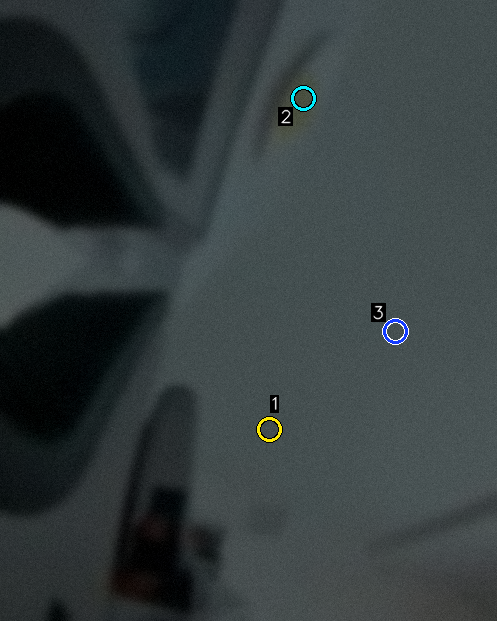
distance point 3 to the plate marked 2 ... 62.7cm.
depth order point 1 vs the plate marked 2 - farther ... Point 1.
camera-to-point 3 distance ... 78.5cm.
